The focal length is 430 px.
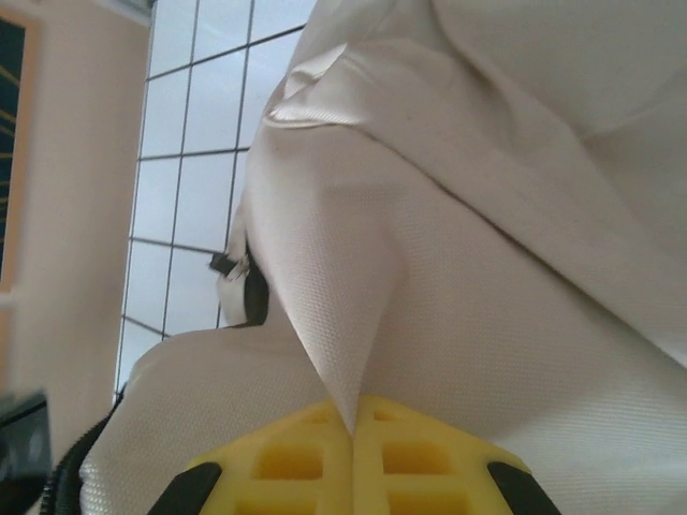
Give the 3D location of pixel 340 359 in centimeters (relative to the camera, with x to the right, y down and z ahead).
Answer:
(-0.1, 2.1, 9.1)

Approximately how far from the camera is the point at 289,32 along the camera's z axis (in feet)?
1.20

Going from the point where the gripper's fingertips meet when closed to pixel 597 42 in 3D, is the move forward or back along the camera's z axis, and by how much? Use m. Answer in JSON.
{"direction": "forward", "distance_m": 0.117}

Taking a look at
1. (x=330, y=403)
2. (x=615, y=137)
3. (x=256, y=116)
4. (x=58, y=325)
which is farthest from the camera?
(x=58, y=325)

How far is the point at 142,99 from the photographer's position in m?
0.54

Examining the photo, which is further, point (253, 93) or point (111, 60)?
point (111, 60)

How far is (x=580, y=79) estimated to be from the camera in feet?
0.70

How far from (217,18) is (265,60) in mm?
106

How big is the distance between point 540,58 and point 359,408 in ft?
0.71

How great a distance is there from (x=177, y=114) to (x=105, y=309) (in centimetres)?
29.0

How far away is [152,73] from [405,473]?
1.883ft

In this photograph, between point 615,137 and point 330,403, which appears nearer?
point 330,403

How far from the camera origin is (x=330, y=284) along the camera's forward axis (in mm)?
101

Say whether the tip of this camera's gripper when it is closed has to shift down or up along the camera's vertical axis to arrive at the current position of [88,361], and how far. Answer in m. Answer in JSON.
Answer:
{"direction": "down", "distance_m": 0.101}

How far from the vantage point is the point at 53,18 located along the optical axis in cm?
51.3

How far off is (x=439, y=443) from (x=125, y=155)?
2.012 ft

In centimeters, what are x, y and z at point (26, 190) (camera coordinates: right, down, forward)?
(-38.5, -8.7, 51.0)

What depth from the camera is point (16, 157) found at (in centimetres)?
50.1

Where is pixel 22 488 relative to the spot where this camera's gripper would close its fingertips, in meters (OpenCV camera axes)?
(-0.121, 0.050, 0.063)

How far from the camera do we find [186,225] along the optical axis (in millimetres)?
452

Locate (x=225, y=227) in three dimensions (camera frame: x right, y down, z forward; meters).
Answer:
(-0.113, -0.033, 0.408)

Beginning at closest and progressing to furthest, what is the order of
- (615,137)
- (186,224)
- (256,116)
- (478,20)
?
(615,137), (478,20), (256,116), (186,224)

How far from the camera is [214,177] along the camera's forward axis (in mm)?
425

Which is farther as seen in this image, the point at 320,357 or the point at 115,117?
the point at 115,117

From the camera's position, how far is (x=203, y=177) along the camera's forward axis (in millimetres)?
437

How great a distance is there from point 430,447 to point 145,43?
685 millimetres

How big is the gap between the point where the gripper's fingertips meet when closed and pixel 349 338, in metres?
0.02
